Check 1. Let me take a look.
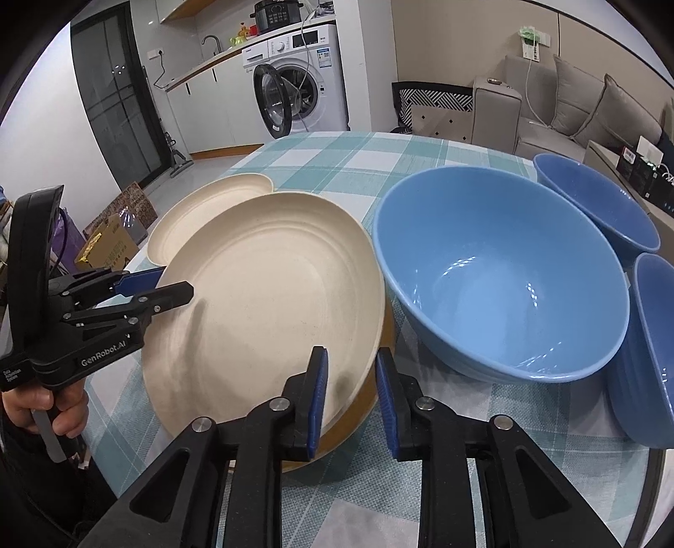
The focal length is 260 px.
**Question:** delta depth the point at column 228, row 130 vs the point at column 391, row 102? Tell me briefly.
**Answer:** The point at column 228, row 130 is farther by 30.6 cm.

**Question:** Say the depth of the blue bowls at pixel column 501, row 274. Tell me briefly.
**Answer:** It's 18.6 cm away.

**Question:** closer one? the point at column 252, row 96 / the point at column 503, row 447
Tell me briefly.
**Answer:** The point at column 503, row 447 is in front.

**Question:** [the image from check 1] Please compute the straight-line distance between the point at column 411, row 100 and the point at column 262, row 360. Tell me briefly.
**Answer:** About 182.9 cm.

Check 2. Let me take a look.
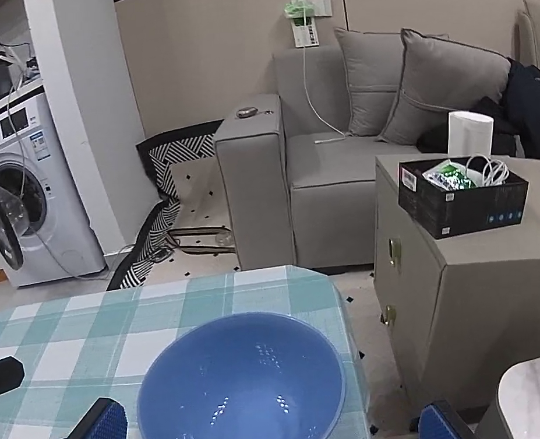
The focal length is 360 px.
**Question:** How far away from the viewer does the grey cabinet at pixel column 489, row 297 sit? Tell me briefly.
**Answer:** 42.8 cm, roughly.

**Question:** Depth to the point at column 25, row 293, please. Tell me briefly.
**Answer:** Estimated at 147.8 cm.

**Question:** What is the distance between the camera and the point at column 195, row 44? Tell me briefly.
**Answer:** The depth is 153.9 cm.

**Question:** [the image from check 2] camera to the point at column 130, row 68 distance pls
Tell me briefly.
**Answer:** Somewhere near 158.9 cm.

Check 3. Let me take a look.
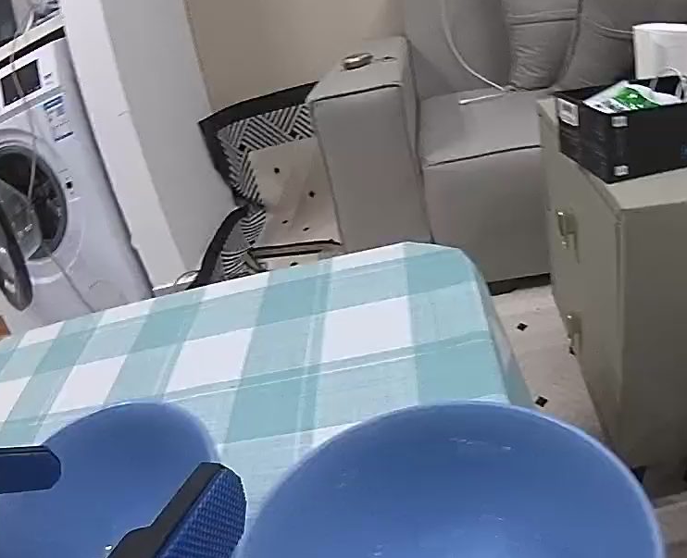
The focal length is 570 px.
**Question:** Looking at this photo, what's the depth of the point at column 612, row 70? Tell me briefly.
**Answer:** Approximately 115.6 cm.

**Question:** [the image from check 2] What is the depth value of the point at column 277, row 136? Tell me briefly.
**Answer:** Maybe 97.0 cm.

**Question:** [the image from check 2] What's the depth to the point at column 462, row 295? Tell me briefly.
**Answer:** The point at column 462, row 295 sits about 43.1 cm away.

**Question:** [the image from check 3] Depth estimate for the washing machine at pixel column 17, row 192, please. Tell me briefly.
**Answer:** Roughly 133.8 cm from the viewpoint.

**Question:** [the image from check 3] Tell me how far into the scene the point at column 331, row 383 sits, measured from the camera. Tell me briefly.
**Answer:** Somewhere near 43.6 cm.

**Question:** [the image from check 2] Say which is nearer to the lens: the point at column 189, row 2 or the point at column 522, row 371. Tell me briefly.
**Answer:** The point at column 522, row 371 is nearer.

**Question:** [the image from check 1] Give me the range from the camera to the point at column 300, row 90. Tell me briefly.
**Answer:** Maybe 106.7 cm.

